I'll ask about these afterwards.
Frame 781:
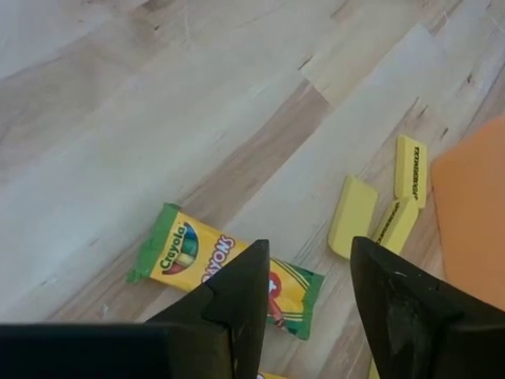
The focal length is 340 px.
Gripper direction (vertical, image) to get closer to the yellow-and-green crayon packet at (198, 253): down.
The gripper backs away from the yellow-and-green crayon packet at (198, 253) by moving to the right.
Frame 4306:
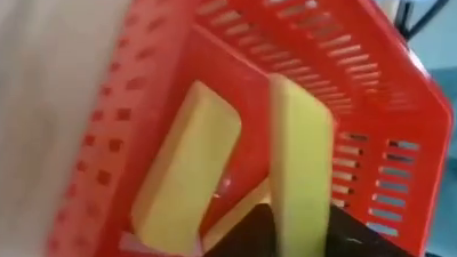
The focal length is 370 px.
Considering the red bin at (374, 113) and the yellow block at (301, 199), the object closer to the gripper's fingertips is the yellow block.
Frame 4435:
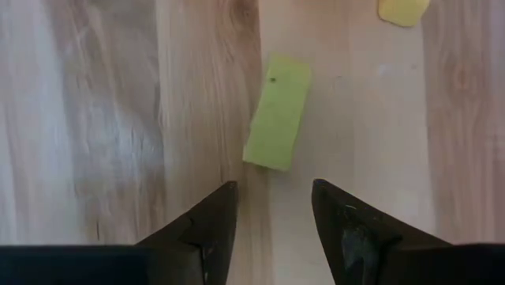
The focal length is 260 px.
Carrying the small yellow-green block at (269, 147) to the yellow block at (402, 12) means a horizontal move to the right in the frame.
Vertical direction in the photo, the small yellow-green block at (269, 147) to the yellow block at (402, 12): up.
